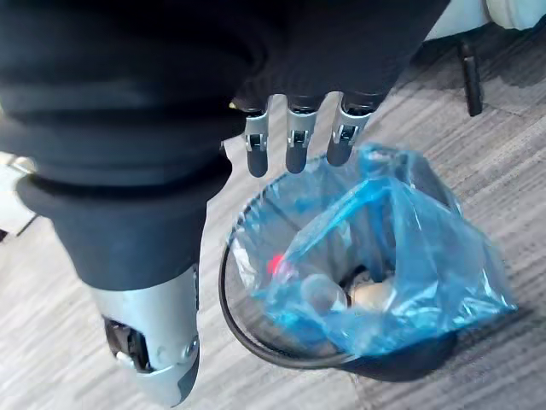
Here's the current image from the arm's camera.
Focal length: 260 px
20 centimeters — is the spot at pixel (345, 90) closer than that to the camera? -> Yes
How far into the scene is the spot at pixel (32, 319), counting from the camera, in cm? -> 102.7 centimeters
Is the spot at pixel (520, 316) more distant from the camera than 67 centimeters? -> No
